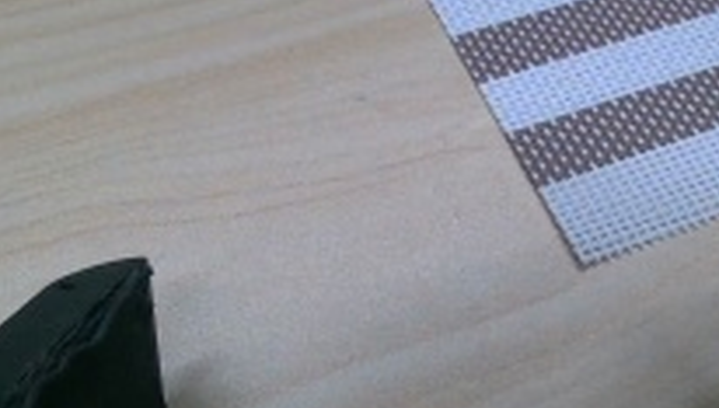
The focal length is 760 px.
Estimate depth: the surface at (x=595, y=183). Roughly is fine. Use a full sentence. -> The camera sees the surface at (x=595, y=183) at a depth of 12 cm.
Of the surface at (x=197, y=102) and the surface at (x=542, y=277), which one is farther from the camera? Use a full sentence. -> Between the surface at (x=542, y=277) and the surface at (x=197, y=102), the greater distance from the camera belongs to the surface at (x=197, y=102).
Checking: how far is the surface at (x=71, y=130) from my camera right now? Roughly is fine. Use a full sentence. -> Judging by eye, the surface at (x=71, y=130) is 13 cm from the camera.
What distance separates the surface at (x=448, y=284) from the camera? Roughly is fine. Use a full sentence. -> The estimated depth of the surface at (x=448, y=284) from the camera is 11 cm.
